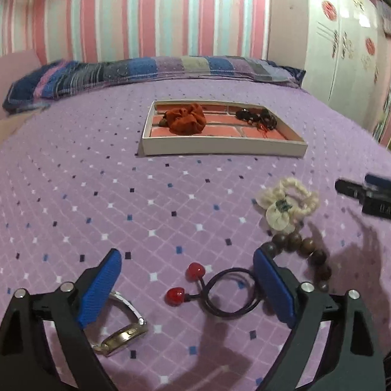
more distant: the cream ruffled scrunchie at pixel (288, 204) or pixel (260, 314)	The cream ruffled scrunchie at pixel (288, 204).
more distant: pixel (279, 232) or pixel (180, 337)	Pixel (279, 232).
more distant: pixel (256, 53) or pixel (104, 211)	Pixel (256, 53).
more distant: pixel (165, 260) or pixel (229, 348)	Pixel (165, 260).
dist pixel (256, 53) to the cream ruffled scrunchie at pixel (288, 204)	1968 millimetres.
pixel (279, 232) distance from pixel (165, 260)	136 millimetres.
